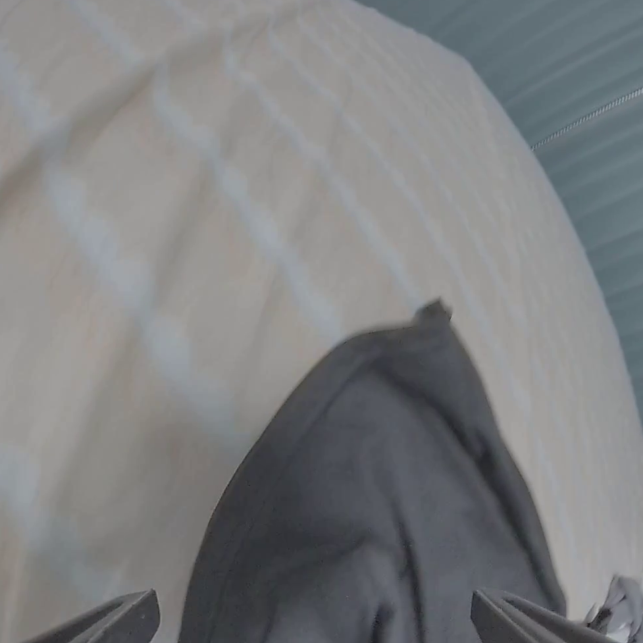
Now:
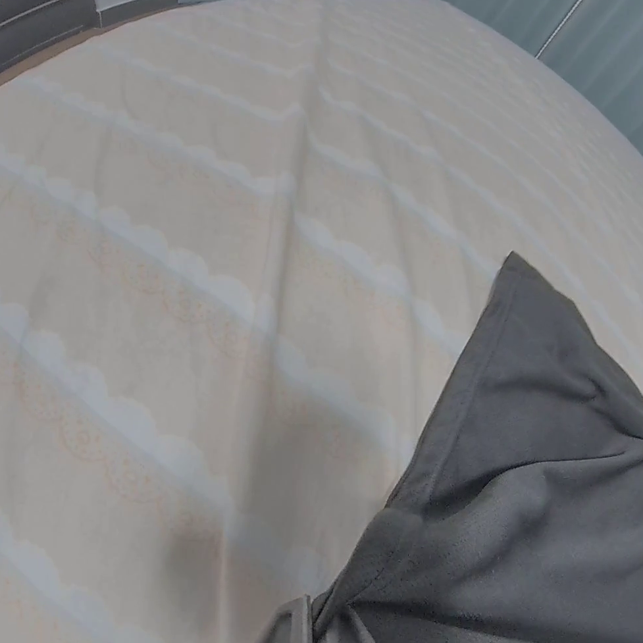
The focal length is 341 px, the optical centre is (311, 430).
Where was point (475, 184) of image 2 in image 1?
[358, 206]
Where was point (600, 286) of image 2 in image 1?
[481, 376]
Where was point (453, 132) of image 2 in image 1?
[369, 148]
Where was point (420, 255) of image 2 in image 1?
[206, 258]
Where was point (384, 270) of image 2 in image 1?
[131, 263]
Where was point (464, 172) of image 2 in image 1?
[352, 189]
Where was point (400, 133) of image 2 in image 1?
[291, 122]
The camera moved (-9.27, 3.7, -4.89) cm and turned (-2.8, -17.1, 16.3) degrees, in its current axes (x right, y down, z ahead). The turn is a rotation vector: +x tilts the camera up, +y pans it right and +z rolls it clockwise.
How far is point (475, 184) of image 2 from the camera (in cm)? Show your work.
Match in image 1: (358, 206)
Lens distortion: too large to triangulate
Depth: about 22.7 cm
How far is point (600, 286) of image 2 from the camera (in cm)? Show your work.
Match in image 1: (481, 376)
Lens distortion: too large to triangulate
Depth: about 24.5 cm
